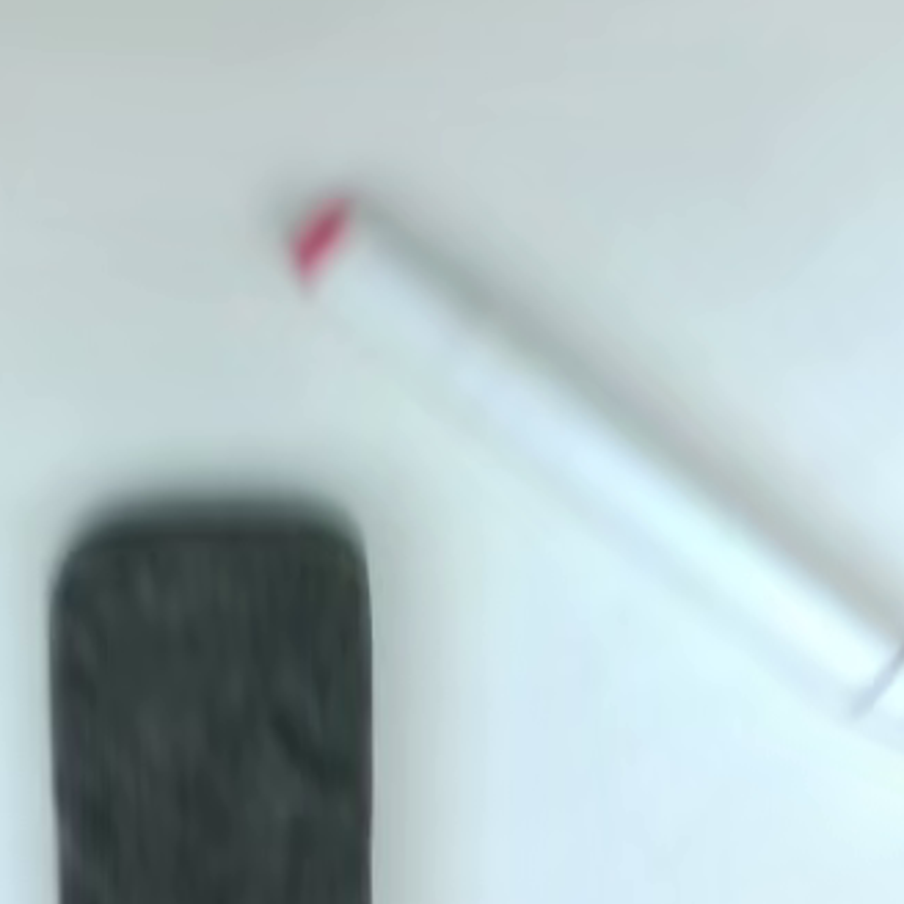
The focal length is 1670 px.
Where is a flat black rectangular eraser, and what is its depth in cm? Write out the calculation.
Location: (216, 828)
Edge pixels: (57, 825), (371, 822)
Span in the image = sqrt((371 - 57)^2 + (825 - 822)^2) = 314 px
True span ≈ 5.0 cm
Depth = focal length * true span / span in the image = 1670 * 5.0 / 314 = 26.6 cm
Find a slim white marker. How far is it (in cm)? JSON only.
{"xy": [665, 511], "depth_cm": 27.5}
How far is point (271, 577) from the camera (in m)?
0.259
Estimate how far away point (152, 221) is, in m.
0.262
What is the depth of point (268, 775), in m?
0.265
